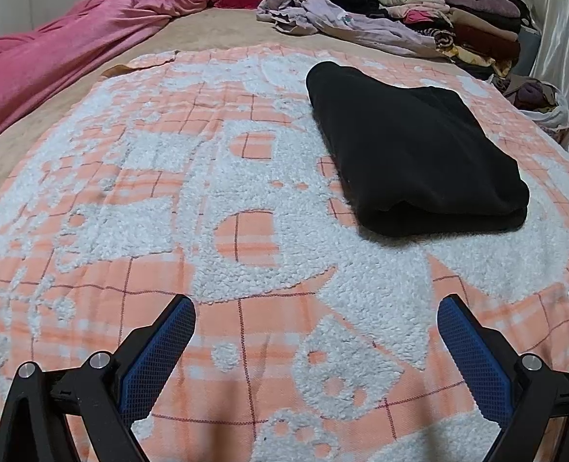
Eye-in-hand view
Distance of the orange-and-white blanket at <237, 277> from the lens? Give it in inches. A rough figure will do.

7

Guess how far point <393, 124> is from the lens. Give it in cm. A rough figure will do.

23

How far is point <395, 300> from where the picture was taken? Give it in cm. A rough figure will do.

18

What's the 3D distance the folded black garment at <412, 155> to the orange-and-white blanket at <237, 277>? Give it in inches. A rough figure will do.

6

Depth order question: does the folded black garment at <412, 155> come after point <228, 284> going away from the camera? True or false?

True.

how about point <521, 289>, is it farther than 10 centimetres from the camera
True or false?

True.

